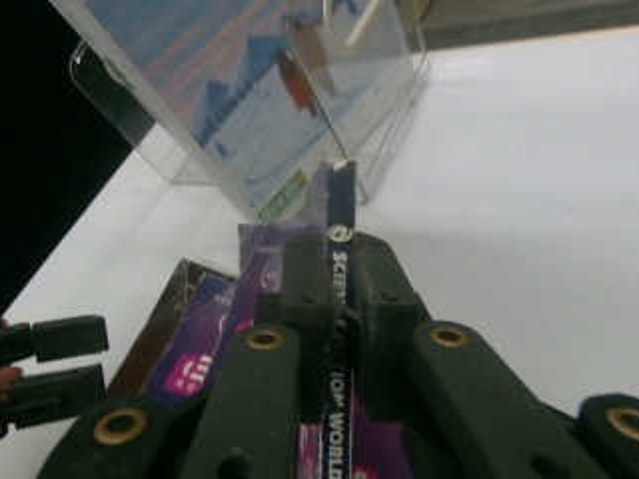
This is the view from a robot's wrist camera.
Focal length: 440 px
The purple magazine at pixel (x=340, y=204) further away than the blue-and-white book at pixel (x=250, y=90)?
no
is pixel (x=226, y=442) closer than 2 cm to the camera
no
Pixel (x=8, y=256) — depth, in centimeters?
107.2 cm
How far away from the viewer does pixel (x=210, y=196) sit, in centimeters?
39.8 cm
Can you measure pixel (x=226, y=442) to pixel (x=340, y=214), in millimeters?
58 mm
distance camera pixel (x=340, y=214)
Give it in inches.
3.8 in
